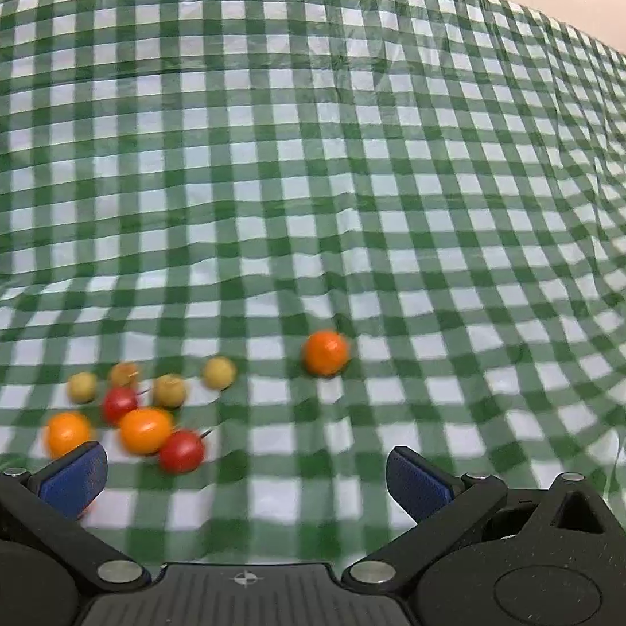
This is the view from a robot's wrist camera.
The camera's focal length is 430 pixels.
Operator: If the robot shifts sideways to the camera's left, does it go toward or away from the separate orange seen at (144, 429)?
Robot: Toward.
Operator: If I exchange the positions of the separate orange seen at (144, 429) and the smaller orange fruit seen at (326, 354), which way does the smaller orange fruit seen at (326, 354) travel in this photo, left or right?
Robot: Left.
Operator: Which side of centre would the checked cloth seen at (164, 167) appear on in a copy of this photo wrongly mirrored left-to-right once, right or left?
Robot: Right.
